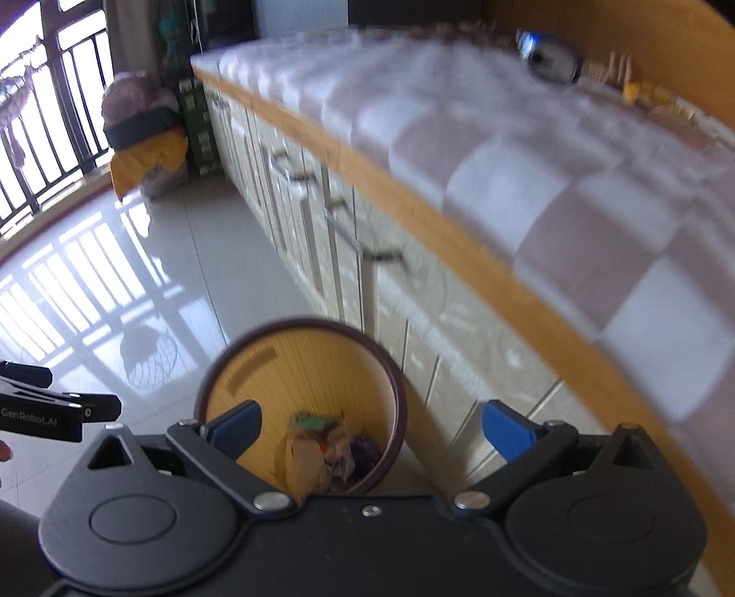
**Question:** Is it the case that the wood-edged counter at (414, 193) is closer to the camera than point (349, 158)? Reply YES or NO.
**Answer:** YES

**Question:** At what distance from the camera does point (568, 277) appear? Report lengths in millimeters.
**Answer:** Roughly 97 millimeters from the viewpoint.

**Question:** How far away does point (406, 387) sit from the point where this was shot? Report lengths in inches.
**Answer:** I'd say 15.5 inches.

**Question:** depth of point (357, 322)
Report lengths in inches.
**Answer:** Roughly 17.9 inches from the viewpoint.

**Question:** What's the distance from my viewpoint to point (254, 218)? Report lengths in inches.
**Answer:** Close to 40.7 inches.

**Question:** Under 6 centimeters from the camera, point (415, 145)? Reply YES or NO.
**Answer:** NO

